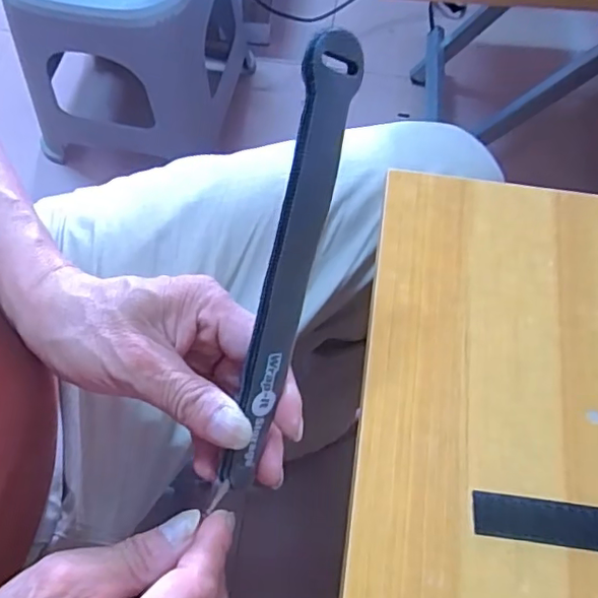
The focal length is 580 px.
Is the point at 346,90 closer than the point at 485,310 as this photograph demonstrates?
Yes

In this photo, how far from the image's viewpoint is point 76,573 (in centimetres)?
22.7

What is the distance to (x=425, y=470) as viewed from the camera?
286mm

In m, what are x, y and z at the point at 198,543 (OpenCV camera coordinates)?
(-0.043, 0.103, 0.243)

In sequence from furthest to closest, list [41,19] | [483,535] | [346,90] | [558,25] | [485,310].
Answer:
1. [558,25]
2. [41,19]
3. [485,310]
4. [483,535]
5. [346,90]

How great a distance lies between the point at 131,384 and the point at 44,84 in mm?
716

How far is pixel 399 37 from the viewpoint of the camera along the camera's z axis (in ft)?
3.779

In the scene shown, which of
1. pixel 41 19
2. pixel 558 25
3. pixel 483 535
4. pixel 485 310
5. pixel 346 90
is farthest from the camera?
pixel 558 25

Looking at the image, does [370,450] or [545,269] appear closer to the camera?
[370,450]

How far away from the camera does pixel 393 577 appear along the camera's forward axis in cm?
26.5

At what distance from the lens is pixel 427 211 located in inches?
13.67

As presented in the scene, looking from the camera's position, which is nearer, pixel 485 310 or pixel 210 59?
pixel 485 310

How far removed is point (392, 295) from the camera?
31.9 centimetres

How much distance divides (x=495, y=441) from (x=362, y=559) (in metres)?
0.087

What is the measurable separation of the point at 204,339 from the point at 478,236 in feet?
0.566

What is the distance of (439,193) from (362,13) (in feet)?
3.073

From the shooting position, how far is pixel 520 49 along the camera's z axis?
1.069m

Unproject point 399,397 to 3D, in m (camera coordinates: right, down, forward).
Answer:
(0.050, 0.050, 0.300)

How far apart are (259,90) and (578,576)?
948 millimetres

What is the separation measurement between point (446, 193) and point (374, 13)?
36.46 inches

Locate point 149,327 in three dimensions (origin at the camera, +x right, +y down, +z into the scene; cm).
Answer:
(-6.9, 1.3, 26.4)

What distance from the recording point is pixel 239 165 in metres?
0.410

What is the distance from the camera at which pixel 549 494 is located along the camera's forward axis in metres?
0.284
